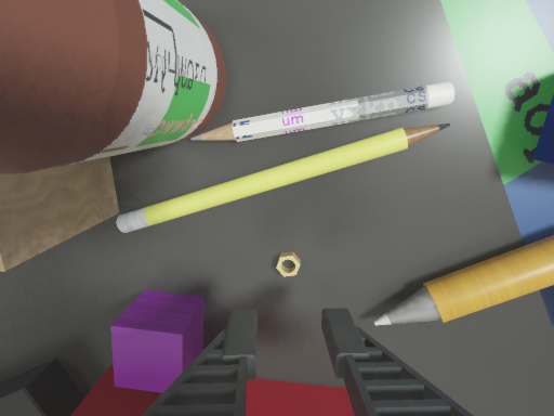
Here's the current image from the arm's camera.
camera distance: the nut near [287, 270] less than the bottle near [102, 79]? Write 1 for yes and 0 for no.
0
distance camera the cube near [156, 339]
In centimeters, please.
14.4
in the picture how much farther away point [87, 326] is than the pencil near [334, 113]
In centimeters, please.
4.7
